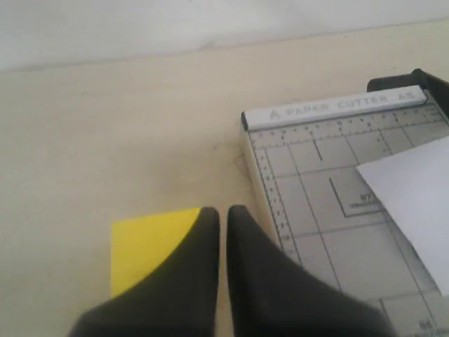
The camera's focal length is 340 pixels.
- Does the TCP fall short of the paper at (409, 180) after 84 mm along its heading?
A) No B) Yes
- B
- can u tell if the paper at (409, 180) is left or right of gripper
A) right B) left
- A
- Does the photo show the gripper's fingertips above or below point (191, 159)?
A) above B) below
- B
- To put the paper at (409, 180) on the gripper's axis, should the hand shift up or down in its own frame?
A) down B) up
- A
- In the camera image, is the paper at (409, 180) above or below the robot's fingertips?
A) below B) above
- B
